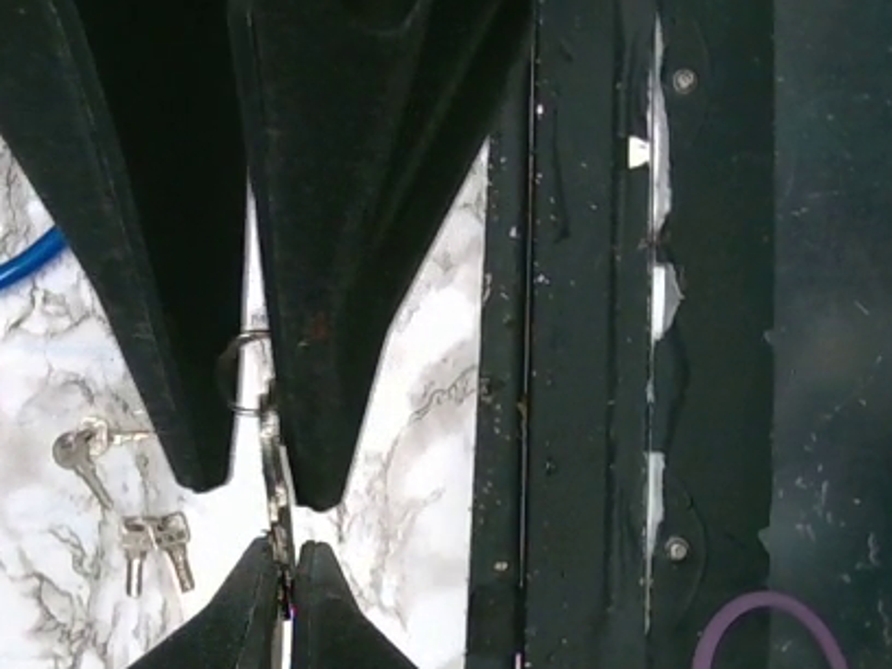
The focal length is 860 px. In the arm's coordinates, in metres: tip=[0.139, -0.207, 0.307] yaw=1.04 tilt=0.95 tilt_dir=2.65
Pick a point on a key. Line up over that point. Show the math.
Key: pixel (171, 527)
Going straight down, the gripper lands at: (346, 536)
Error right in the image ≈ -0.091 m
Error up in the image ≈ 0.005 m
Image right, in the arm's axes = (cos(yaw), sin(yaw)) = (cos(1.04), sin(1.04)) = (0.506, 0.862)
Image up, in the arm's axes = (-sin(yaw), cos(yaw)) = (-0.862, 0.506)
Move = error right × image right + error up × image up = -0.091 × (0.506, 0.862) + 0.005 × (-0.862, 0.506) = (-0.050, -0.076) m
Goal = tip + move = (0.139, -0.207) + (-0.050, -0.076) = (0.089, -0.283) m
Length of the move = √((-0.050)² + (-0.076)²) = 0.091 m
Lined up before the move (within 0.02 m)? 0.091 ≥ 0.02, so no
